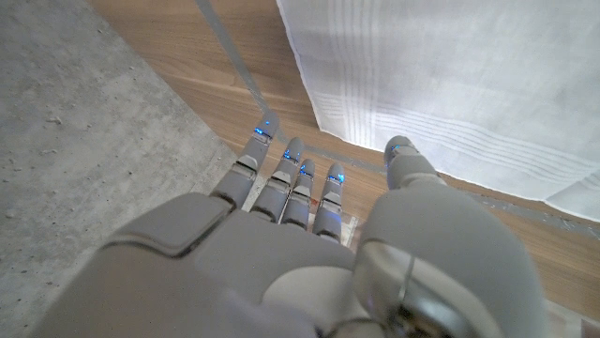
Q1. How far does the camera sit from the napkin seen at (x=450, y=84) in metres?
A1. 0.133

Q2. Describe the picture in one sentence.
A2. A gray robotic hand with small blue lights on its fingers reaches toward a white cloth with striped borders on a wood-look surface marked with gray tape, beside a mottled gray surface.

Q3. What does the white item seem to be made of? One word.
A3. Fabric

Q4. Looking at this photo, what's the depth of the spot at (x=184, y=82) in metres?
A4. 0.300

